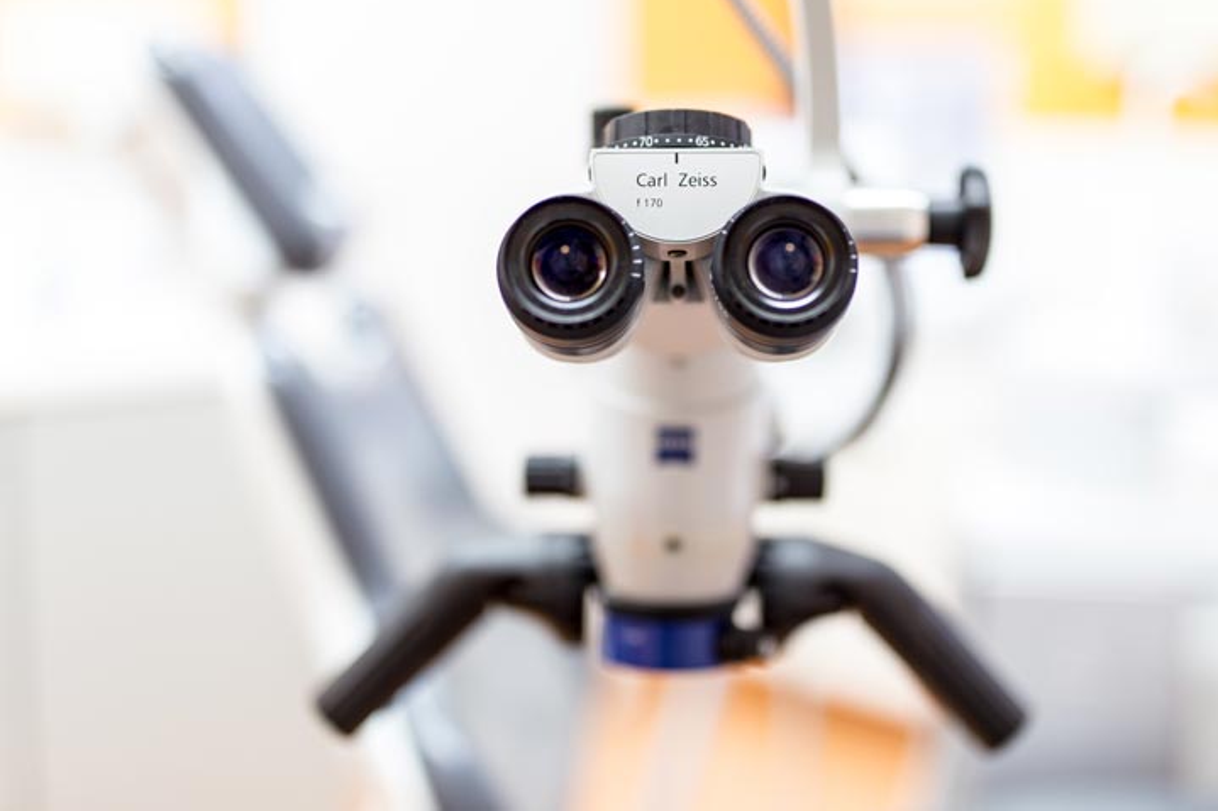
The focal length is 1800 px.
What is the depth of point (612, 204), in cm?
59.8
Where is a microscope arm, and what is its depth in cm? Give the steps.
Position in the image: (891, 617)
Edges: (763, 546), (1024, 718)
Span in the image = √((1024 − 763)² + (718 − 546)²) = 313 px
Real span ≈ 13.4 cm
Distance from the camera = focal length × real span ÷ span in the image = 1800 × 13.4 ÷ 313 = 77.1 cm
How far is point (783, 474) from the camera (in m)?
0.780
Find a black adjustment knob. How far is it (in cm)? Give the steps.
Position in the image: (676, 129)
Edges: (603, 129), (751, 132)
Span in the image = √((751 − 603)² + (132 − 129)²) = 148 px
Real span ≈ 5.0 cm
Distance from the camera = focal length × real span ÷ span in the image = 1800 × 5.0 ÷ 148 = 60.8 cm
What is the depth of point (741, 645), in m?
0.760
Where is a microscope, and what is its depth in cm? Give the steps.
Position in the image: (692, 420)
Edges: (636, 664), (747, 126)
Span in the image = √((747 − 636)² + (664 − 126)²) = 549 px
Real span ≈ 22.1 cm
Distance from the camera = focal length × real span ÷ span in the image = 1800 × 22.1 ÷ 549 = 72.5 cm
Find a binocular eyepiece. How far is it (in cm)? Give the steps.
Position in the image: (739, 266)
Edges: (498, 276), (854, 273)
Span in the image = √((854 − 498)² + (276 − 273)²) = 356 px
Real span ≈ 11.6 cm
Distance from the camera = focal length × real span ÷ span in the image = 1800 × 11.6 ÷ 356 = 58.7 cm
